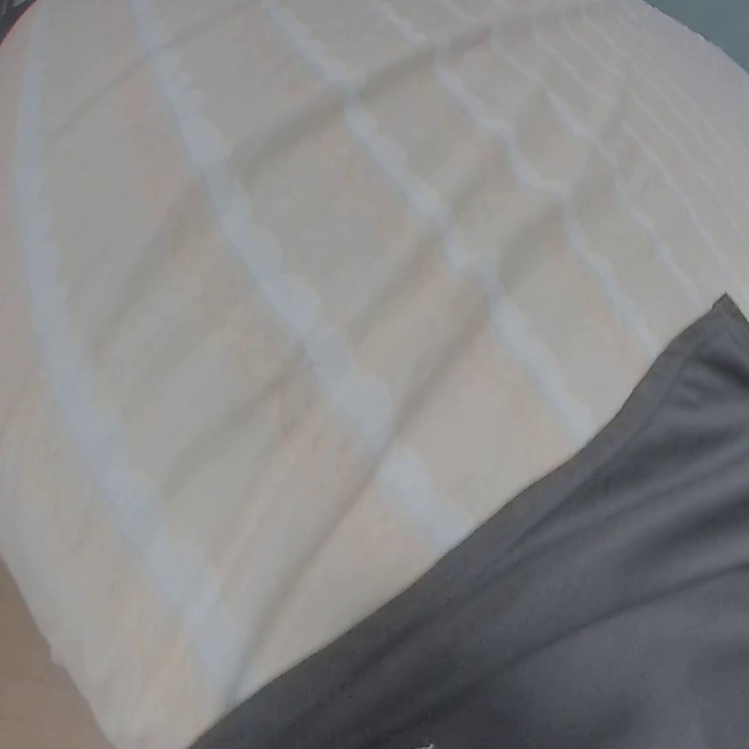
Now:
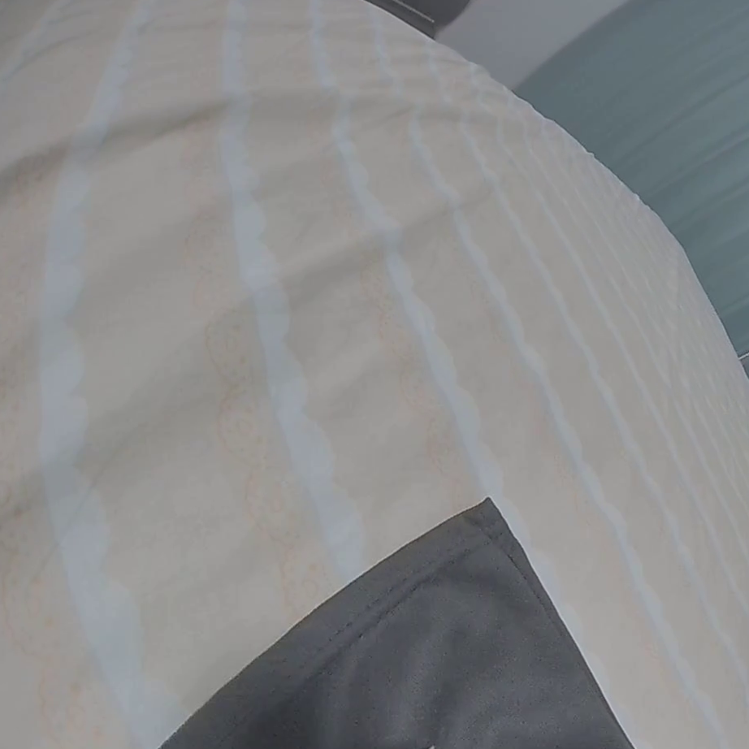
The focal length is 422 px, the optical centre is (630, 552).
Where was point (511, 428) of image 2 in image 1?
[711, 219]
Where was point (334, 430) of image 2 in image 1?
[649, 211]
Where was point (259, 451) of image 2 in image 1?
[628, 216]
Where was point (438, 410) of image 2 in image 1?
[680, 207]
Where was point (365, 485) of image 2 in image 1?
[669, 237]
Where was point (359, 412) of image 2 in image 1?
[653, 204]
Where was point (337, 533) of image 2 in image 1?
[668, 256]
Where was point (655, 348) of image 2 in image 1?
out of view
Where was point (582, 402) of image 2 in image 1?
[735, 207]
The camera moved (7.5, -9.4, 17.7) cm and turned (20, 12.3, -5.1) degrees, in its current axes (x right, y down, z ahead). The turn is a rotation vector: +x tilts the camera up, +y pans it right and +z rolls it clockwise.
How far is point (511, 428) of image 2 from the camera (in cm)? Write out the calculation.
Same point in image 1: (711, 219)
Lens distortion: too large to triangulate
Depth by eye ≈ 20.9 cm
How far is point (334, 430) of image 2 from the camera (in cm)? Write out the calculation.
Same point in image 1: (649, 211)
Lens distortion: too large to triangulate
Depth by eye ≈ 12.8 cm
